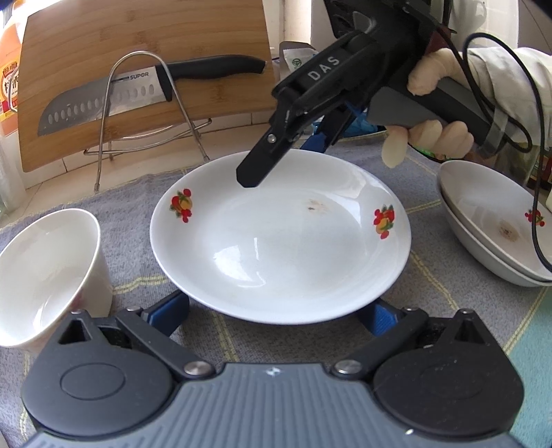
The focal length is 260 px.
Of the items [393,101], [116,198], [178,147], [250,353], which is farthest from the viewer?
[178,147]

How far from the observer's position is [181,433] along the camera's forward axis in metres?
0.037

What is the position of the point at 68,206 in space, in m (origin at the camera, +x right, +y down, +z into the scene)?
(-0.238, -0.025, 0.229)

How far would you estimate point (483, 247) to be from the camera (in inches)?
5.53

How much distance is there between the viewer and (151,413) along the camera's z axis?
4.1 cm

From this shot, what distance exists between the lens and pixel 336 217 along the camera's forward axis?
0.190 m

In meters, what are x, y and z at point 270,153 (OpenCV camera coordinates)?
(-0.001, -0.046, 0.152)

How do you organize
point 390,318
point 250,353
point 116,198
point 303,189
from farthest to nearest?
point 116,198 > point 303,189 > point 250,353 > point 390,318

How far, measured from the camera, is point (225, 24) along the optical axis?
0.243 m

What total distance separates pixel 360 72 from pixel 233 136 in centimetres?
25.8

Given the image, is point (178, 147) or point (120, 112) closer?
point (120, 112)

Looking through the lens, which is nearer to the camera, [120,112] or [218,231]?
[218,231]

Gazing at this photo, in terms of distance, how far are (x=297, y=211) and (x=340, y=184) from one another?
0.142 ft

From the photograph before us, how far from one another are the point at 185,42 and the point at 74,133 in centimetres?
17.0

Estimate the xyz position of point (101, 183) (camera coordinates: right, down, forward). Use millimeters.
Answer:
(-212, -55, 265)

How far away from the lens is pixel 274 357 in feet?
0.405

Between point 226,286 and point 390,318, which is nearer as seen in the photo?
point 390,318

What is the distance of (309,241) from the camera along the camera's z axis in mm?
177

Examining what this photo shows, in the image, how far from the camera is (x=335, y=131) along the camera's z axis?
0.221 metres

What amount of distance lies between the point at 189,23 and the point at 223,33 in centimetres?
4.7

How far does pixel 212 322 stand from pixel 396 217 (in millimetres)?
131

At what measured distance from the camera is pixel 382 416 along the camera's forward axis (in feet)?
0.136

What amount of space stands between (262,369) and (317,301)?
0.083 m
